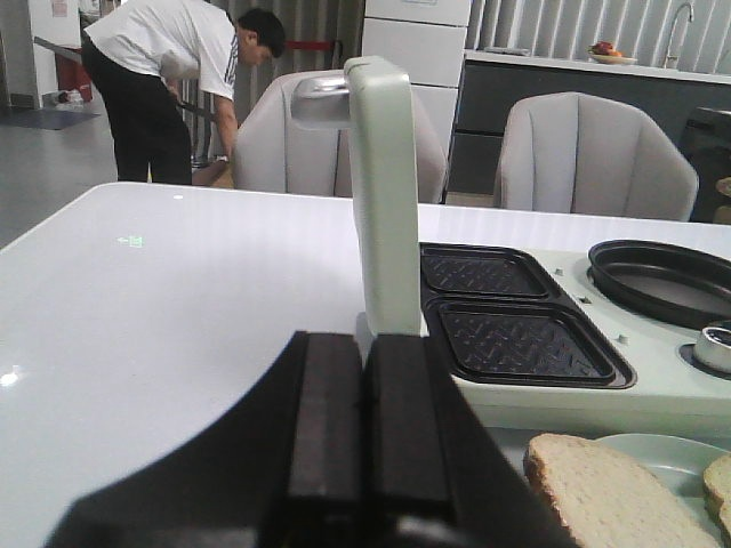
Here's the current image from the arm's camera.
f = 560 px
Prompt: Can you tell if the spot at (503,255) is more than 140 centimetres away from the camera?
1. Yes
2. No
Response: 2.

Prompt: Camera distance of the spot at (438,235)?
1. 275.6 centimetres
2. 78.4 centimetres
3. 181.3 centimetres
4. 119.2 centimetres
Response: 2.

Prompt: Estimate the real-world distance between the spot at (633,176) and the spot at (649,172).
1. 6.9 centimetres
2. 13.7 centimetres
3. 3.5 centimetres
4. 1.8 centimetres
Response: 3.

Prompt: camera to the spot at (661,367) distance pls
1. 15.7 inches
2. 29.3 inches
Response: 1.

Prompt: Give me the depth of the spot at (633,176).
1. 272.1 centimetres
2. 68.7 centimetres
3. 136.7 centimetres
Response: 3.

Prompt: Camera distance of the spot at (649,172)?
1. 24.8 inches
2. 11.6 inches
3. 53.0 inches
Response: 3.

